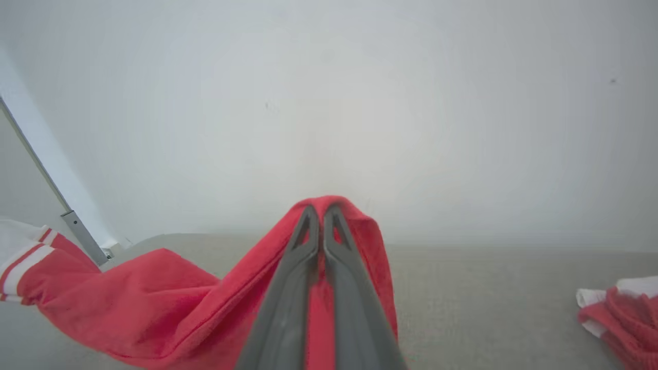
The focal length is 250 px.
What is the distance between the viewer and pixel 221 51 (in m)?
0.533

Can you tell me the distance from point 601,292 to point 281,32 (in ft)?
1.993

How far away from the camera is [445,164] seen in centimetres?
47.5

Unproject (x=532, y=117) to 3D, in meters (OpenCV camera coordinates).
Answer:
(0.328, -0.141, 0.399)

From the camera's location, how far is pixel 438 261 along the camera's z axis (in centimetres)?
37.1

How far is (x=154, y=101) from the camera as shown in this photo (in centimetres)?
65.8

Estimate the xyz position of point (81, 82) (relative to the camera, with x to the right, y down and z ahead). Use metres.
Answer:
(-0.757, -0.371, 0.729)

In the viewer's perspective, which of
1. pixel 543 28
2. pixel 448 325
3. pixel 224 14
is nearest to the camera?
pixel 448 325

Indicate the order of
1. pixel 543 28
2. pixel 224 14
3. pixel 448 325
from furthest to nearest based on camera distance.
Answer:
pixel 224 14 > pixel 543 28 > pixel 448 325

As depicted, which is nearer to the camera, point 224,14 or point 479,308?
point 479,308

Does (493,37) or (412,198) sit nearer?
(493,37)

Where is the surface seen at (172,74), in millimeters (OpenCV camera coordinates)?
(-382, -318, 601)

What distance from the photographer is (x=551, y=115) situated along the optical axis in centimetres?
38.9

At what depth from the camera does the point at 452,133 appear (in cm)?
45.0

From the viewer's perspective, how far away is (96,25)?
61.9 cm

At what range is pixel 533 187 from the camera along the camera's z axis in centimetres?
43.9

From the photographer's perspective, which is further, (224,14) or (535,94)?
(224,14)

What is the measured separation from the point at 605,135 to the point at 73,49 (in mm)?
1261

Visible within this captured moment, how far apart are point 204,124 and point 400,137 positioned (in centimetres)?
48.1

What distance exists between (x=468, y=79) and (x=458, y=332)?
0.382m

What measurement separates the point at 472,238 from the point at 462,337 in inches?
12.32

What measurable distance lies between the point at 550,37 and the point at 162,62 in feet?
2.546

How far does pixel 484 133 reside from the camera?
1.419ft
